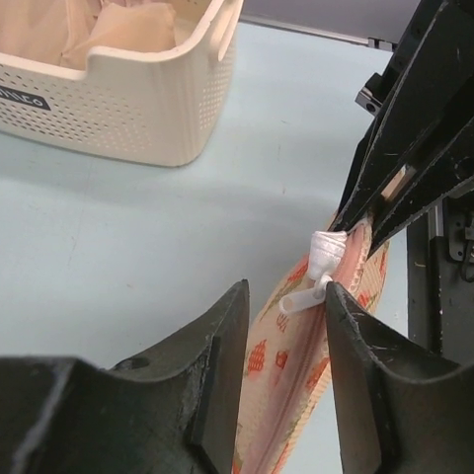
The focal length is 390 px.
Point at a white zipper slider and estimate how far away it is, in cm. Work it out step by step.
Position in the image: (328, 247)
Opposite edges: (295, 312), (336, 232)
Span in the image = sqrt((336 - 295)^2 + (312 - 232)^2) = 90 px
True span: about 3.7 cm
Distance = focal length * true span / span in the image = 390 * 3.7 / 90 = 16.0 cm
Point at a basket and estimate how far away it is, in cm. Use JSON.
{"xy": [141, 108], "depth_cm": 36.1}
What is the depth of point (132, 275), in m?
0.430
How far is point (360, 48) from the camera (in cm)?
59.1
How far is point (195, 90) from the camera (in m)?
0.367
